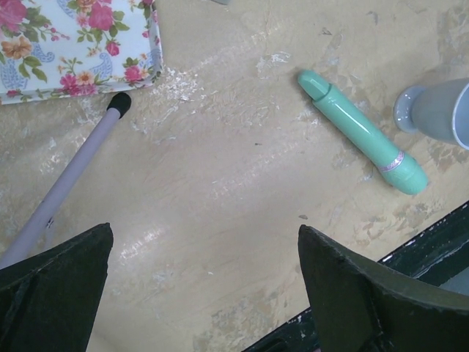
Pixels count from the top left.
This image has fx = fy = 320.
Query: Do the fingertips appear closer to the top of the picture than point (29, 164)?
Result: no
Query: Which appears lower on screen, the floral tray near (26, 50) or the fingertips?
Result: the fingertips
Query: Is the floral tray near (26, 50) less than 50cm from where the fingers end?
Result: yes
